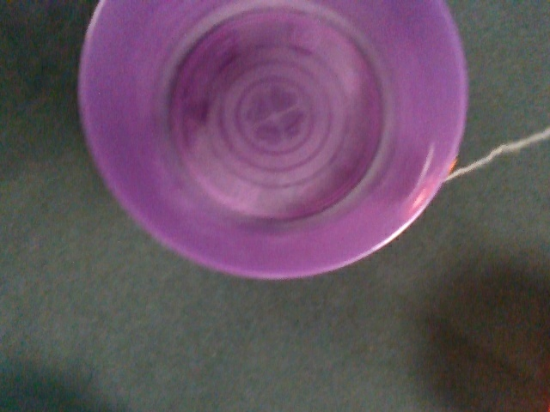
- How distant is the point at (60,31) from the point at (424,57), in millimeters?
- roughly 142mm
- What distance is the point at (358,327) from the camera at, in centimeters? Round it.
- The depth is 21cm.
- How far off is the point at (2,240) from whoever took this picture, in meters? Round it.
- 0.21m, roughly.
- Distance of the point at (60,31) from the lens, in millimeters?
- Somewhere near 211mm.
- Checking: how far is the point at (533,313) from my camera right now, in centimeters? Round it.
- 21cm or so.
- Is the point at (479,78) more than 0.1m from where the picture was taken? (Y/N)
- Y
